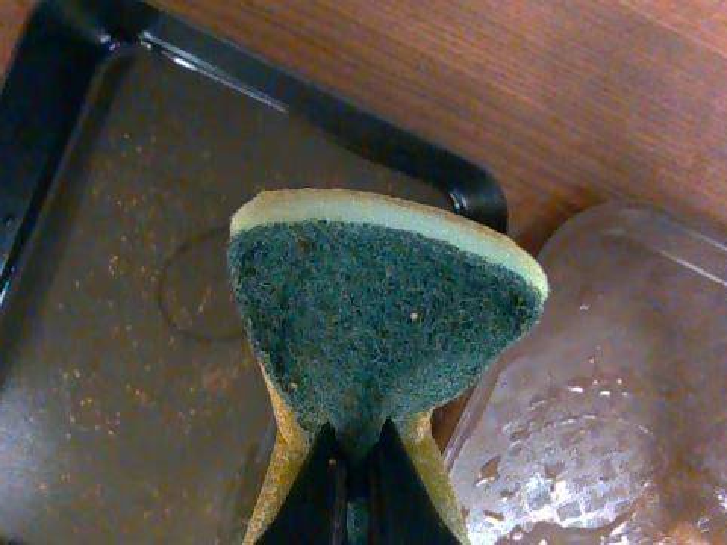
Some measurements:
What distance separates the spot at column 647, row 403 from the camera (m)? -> Maybe 0.245 meters.
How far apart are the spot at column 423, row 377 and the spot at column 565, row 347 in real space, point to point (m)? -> Straight line: 0.166 meters.
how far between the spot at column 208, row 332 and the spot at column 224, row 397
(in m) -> The distance is about 0.031 meters.
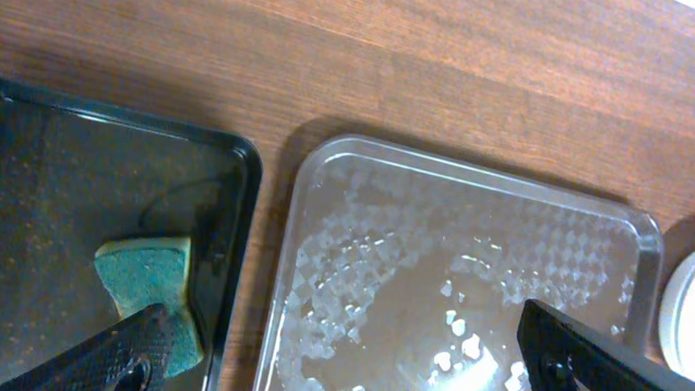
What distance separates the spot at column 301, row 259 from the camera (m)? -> Maybe 0.289 meters.
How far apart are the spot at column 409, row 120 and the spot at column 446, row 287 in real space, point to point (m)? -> Straight line: 0.157 meters.
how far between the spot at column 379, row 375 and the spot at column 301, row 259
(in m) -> The distance is about 0.128 meters.
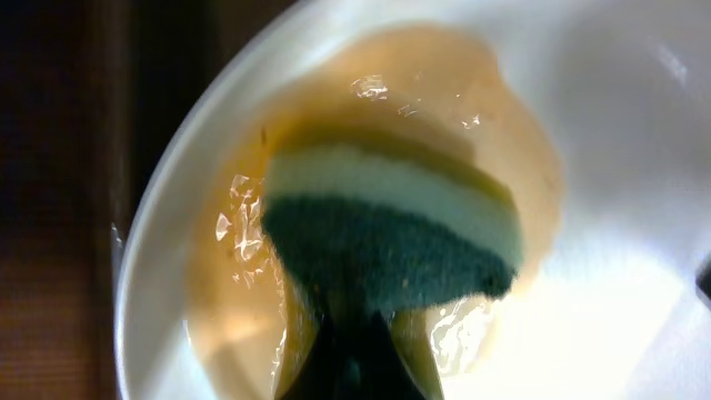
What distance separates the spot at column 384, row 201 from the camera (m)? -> Maybe 0.089 meters.
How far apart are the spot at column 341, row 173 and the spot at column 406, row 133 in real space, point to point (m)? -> Straight line: 0.020 meters.
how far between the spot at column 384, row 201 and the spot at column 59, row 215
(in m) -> The distance is about 0.079 meters.
